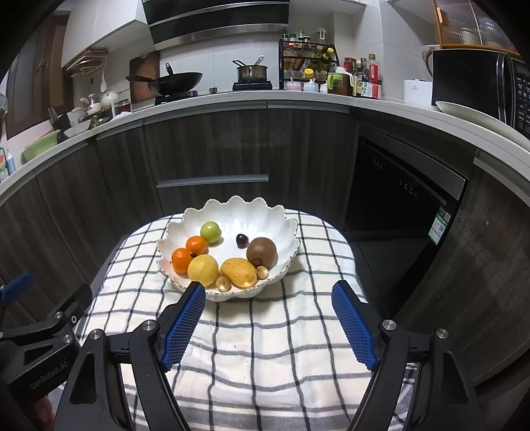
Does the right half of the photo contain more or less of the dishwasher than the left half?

more

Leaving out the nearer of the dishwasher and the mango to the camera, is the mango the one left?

no

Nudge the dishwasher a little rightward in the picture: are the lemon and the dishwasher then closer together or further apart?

further apart

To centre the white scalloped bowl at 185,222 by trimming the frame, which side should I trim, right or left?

right

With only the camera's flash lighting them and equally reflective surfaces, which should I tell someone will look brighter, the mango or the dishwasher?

the mango

